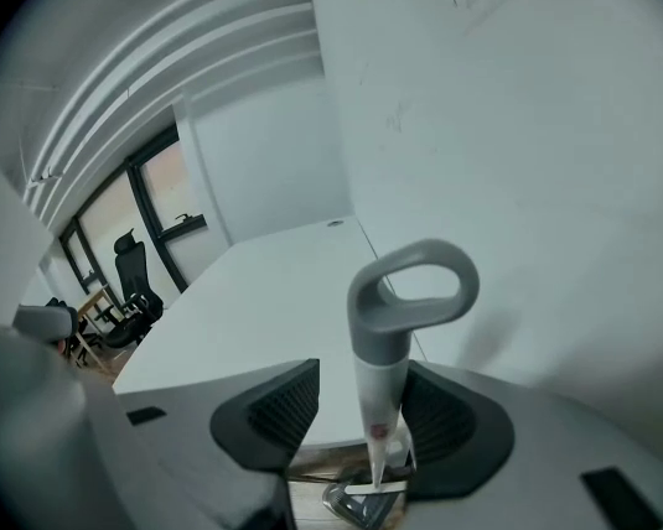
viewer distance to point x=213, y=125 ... 1.02 m
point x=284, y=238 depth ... 0.74 m
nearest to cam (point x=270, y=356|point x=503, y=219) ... point x=503, y=219
